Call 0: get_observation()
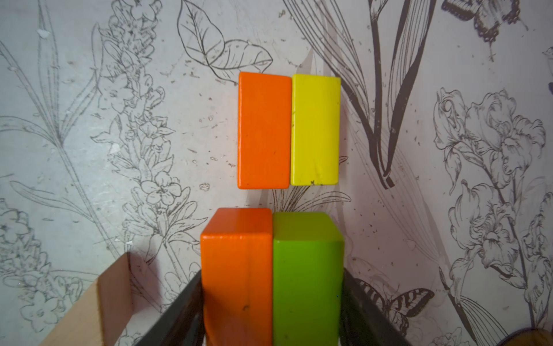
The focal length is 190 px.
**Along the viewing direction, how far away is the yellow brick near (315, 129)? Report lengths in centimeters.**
It's about 11.3 centimetres away.

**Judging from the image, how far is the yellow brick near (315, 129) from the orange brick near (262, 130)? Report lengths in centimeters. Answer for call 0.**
About 3.1 centimetres apart.

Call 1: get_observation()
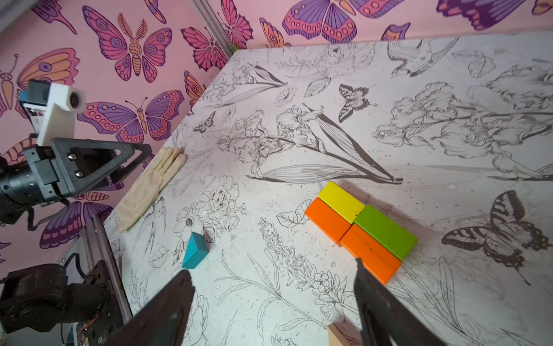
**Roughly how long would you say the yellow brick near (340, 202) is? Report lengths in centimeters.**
It's 5.7 centimetres long.

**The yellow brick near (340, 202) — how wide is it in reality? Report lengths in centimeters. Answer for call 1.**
That'd be about 2.9 centimetres.

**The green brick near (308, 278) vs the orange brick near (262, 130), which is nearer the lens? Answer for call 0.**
Pretty sure it's the green brick.

